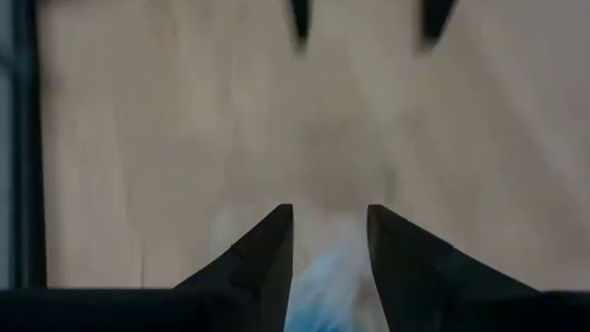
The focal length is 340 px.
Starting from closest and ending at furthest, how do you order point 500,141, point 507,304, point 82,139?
point 507,304 < point 500,141 < point 82,139

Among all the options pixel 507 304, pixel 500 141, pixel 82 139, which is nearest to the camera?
pixel 507 304

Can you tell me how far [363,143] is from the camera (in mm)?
314

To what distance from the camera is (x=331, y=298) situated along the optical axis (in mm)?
279

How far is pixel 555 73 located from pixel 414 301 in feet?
1.137

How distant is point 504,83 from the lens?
315mm

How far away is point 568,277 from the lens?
0.264 m

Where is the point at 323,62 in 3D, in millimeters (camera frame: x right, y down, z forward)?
(29, -105, 343)

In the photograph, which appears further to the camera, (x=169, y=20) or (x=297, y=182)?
(x=169, y=20)

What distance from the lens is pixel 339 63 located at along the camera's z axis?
0.341 m

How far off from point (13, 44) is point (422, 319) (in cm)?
48.3

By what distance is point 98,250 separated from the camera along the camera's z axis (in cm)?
31.4

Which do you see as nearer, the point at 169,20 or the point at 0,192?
the point at 0,192

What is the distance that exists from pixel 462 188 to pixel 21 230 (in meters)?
0.403

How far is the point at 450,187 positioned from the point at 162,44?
0.330m

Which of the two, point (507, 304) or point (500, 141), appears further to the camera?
point (500, 141)

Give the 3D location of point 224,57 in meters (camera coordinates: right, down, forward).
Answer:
(-0.075, -0.115, 0.358)

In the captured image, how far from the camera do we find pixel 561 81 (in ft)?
1.016

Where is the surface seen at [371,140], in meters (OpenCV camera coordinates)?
(0.071, -0.024, 0.314)

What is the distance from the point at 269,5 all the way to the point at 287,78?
94 mm

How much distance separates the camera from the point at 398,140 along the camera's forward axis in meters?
0.311

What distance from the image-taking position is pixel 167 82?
1.172 feet

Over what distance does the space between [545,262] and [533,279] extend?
0.018 meters
